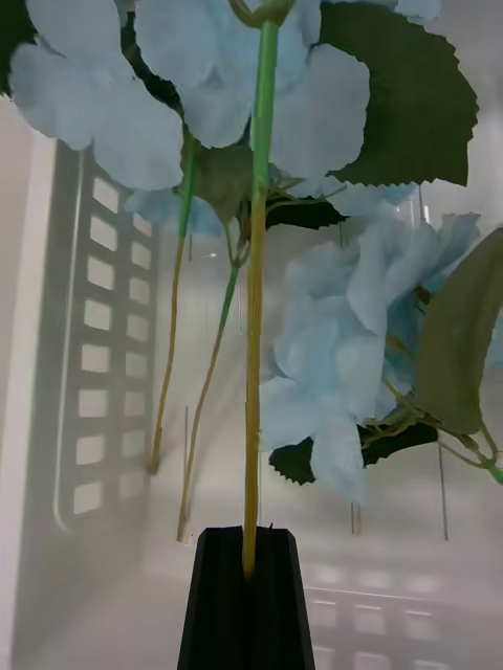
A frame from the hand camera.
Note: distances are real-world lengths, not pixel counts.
the point at <321, 557> distance from the point at <58, 161>: 26.7 cm.
camera range to the point at <75, 571>: 20.6 cm.
camera-to-point at <172, 551> distance: 25.9 cm.
sensor-to-point at <321, 557> distance: 24.1 cm.
